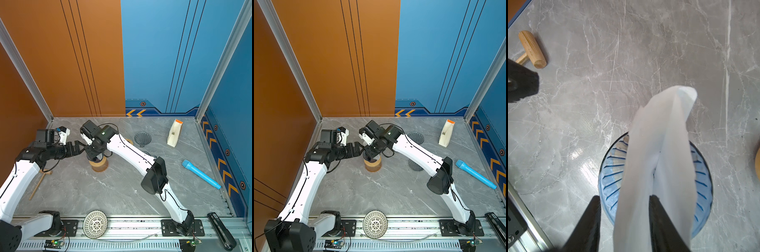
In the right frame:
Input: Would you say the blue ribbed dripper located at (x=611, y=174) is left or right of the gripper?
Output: left
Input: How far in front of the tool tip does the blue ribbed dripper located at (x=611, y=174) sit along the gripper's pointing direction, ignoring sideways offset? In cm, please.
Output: 3.4 centimetres
